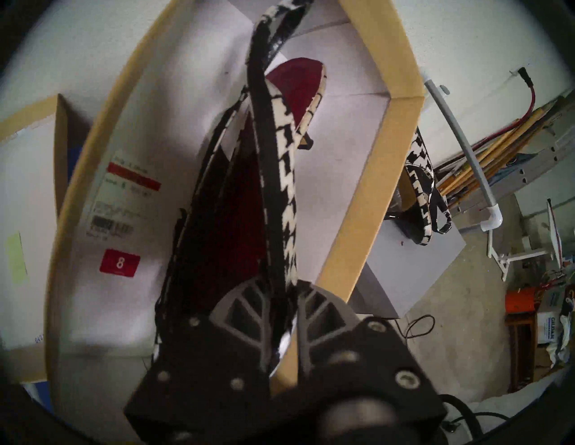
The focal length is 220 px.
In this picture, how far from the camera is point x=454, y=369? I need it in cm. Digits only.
151.1
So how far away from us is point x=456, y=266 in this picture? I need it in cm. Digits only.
180.5
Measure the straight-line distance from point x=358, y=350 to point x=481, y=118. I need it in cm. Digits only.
112.9
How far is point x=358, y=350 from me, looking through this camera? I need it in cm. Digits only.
6.3
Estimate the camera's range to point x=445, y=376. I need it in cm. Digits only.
146.0
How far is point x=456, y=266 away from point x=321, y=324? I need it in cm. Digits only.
233.3
